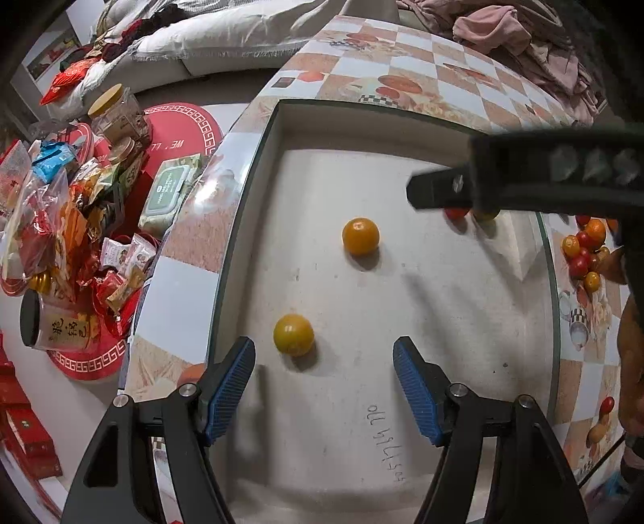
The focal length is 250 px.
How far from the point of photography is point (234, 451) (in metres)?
0.117

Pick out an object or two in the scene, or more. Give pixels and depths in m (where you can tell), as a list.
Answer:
- red tomato (456, 213)
- white tray (401, 436): 0.120 m
- yellow tomato (292, 334): 0.119 m
- pink blanket (522, 36)

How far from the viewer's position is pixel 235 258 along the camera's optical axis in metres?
0.129

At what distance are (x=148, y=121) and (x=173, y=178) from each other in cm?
34.2

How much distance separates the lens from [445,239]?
157 millimetres

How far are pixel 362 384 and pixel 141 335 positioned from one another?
155 millimetres

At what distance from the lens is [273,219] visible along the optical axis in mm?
161

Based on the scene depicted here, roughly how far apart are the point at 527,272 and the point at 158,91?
1970 mm

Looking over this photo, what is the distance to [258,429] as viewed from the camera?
4.81 inches

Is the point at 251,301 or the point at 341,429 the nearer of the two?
the point at 341,429

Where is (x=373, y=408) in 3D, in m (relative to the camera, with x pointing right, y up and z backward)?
(0.028, -0.076, -0.126)

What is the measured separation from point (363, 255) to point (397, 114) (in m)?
0.118

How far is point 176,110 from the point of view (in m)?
0.483

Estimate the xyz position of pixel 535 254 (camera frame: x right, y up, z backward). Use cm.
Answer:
(16.0, 1.6, -13.8)

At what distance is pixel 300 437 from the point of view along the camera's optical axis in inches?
4.75

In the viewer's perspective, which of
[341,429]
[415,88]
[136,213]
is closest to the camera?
[341,429]

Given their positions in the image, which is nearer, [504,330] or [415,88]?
[504,330]

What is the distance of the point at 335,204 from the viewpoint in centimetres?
16.4
